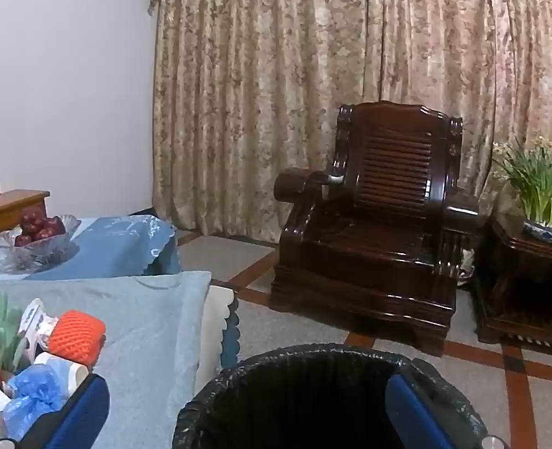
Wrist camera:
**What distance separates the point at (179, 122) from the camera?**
2.53 metres

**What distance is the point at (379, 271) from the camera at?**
1.28 metres

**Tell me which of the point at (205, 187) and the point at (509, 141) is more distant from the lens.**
the point at (205, 187)

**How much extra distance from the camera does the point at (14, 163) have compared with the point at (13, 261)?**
0.79 metres

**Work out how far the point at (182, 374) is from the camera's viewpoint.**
0.38 metres

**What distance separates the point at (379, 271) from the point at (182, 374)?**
1.04 metres

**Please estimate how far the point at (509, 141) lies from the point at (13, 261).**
2.22 metres

